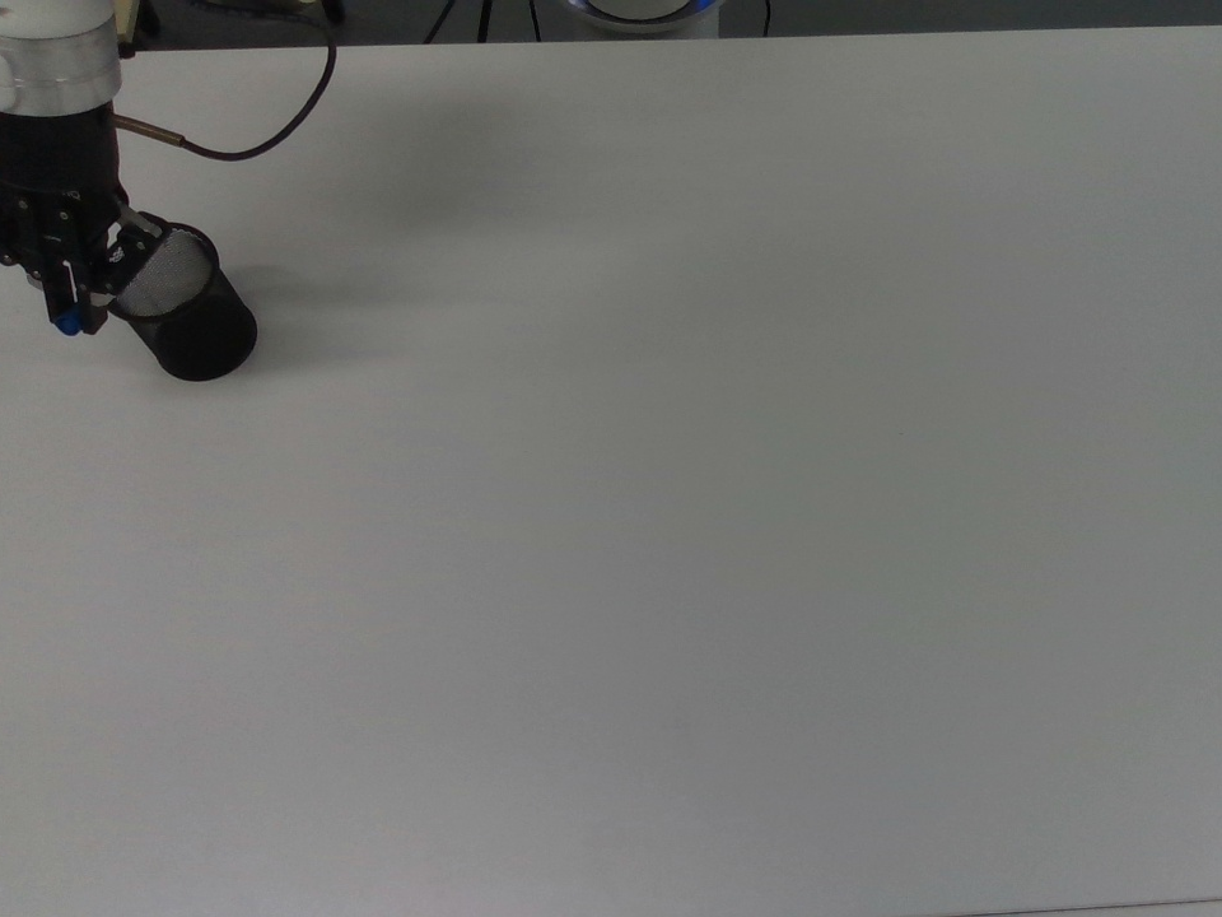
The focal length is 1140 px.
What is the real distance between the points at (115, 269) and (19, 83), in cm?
14.3
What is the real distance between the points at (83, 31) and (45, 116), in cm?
6.5
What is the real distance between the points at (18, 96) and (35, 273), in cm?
15.7
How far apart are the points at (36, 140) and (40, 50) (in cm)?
6.1
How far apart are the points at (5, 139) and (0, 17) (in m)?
0.081
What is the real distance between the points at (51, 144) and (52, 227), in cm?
8.2
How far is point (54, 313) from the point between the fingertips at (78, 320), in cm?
1.7
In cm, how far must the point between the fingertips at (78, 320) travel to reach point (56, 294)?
2.6
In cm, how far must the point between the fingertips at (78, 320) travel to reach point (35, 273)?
4.8
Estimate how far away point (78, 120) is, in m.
0.656
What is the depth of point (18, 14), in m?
0.592
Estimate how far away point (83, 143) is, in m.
0.663
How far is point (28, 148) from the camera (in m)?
0.649
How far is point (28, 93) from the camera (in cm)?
62.1
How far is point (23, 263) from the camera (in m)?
0.743
